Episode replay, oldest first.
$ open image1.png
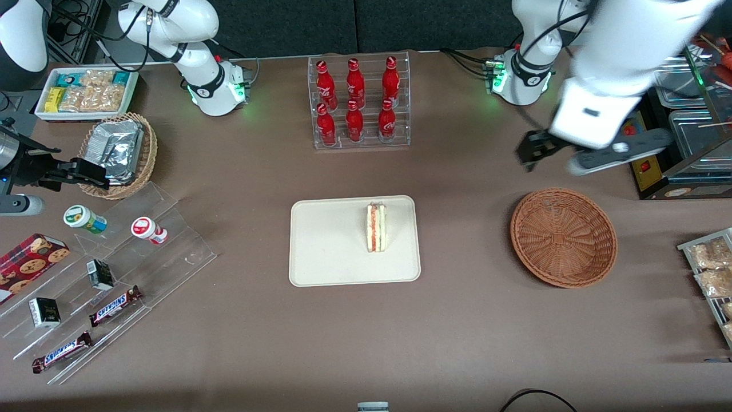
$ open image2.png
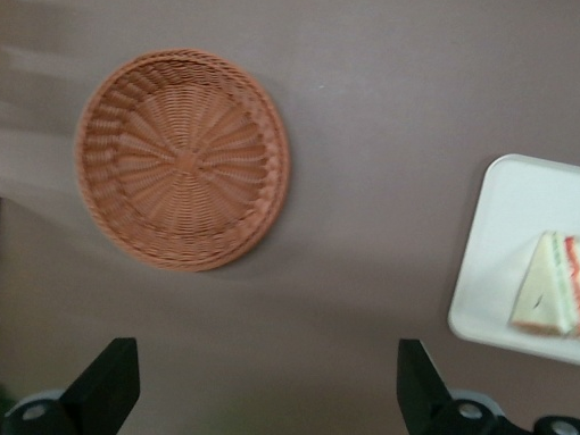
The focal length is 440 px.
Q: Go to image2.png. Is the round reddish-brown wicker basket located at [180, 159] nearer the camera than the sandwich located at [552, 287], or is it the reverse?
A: The sandwich
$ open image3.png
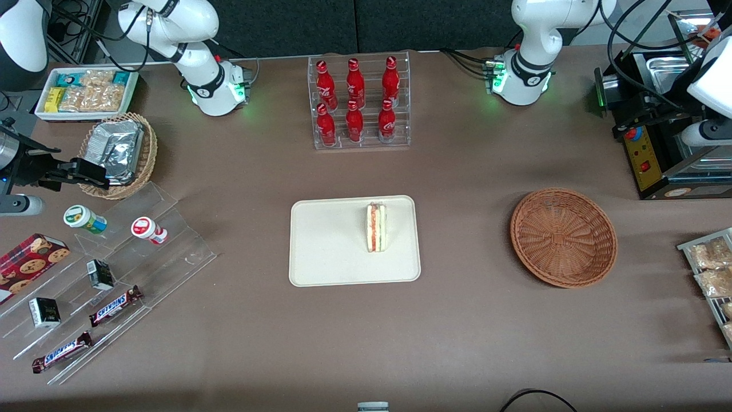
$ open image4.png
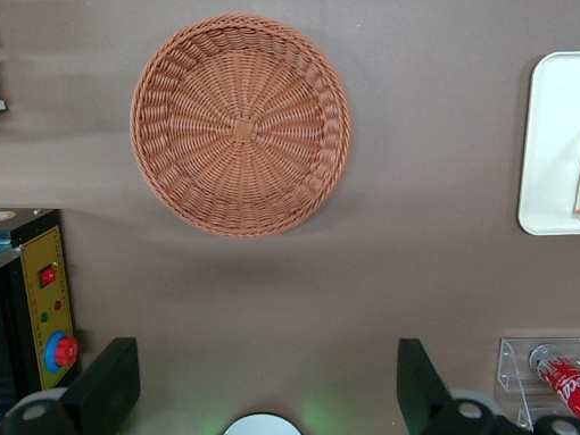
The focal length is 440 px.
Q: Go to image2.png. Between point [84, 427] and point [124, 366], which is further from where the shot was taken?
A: Point [124, 366]
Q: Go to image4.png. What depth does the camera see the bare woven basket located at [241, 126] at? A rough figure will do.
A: 62 cm
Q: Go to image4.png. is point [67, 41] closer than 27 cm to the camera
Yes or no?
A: No
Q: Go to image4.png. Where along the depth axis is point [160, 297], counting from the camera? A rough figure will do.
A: 71 cm
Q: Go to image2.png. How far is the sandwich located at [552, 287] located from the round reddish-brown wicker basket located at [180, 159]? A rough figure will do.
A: 52 cm
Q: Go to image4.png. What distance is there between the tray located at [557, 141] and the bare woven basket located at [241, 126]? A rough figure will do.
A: 46 cm
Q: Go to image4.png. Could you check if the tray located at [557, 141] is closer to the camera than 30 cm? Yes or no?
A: No
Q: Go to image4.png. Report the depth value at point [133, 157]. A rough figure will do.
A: 65 cm
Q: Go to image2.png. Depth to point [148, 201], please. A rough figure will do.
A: 64 cm
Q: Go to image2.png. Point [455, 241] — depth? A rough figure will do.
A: 61 cm
